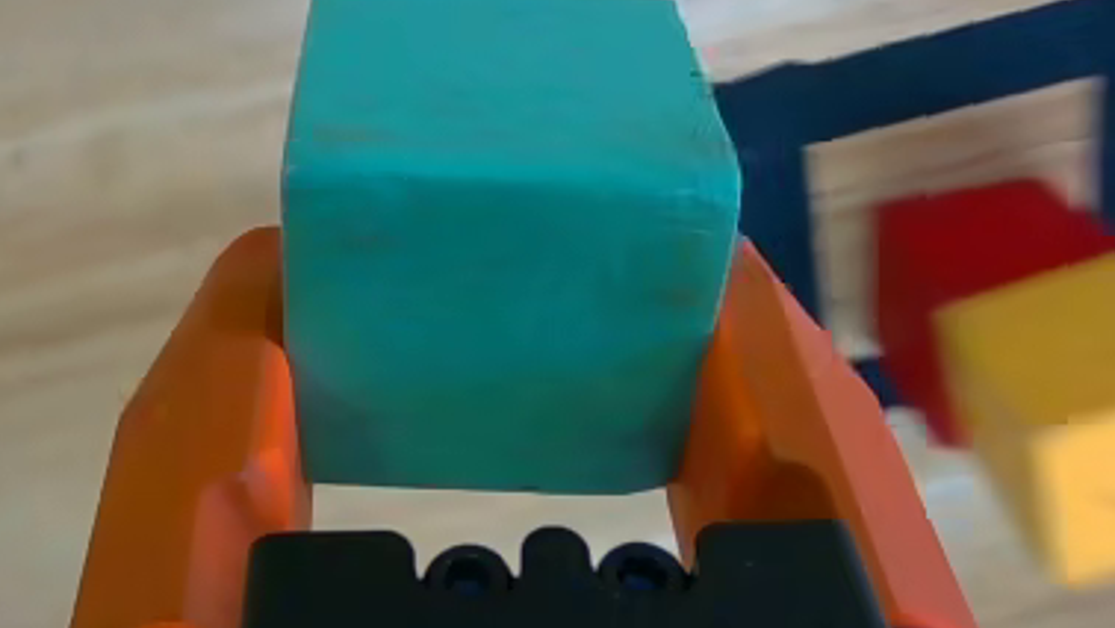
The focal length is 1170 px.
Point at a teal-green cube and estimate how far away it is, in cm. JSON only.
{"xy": [508, 157], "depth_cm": 10.1}
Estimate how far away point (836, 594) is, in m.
0.074
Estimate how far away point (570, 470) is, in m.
0.118
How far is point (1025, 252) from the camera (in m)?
0.237
